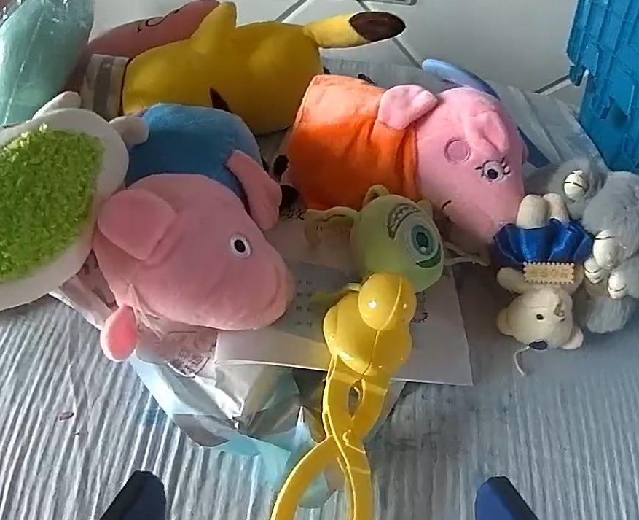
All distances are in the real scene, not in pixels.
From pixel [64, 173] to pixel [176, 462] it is 16.7cm.
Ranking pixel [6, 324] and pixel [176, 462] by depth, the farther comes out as pixel [6, 324].
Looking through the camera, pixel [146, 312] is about 23.2cm away.
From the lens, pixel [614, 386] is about 27.6cm away.
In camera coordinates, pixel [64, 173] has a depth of 18.2cm.
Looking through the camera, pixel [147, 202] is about 21.0cm away.
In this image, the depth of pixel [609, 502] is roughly 21.3cm.
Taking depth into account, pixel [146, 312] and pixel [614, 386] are 32.3cm apart.
